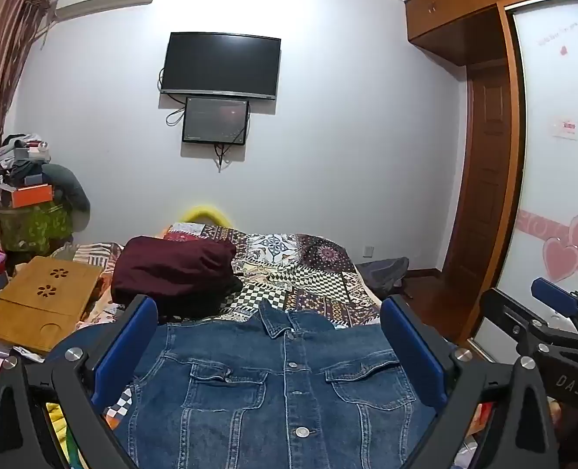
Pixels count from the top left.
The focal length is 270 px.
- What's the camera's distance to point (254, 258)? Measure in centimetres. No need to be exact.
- It's about 93 cm away.
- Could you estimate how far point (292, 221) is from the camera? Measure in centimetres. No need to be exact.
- That's 185 cm.
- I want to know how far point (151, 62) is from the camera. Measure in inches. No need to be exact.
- 51 in, roughly.
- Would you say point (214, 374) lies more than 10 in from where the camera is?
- Yes.
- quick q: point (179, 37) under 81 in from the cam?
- Yes.
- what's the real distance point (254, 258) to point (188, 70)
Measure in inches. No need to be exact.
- About 49 in.
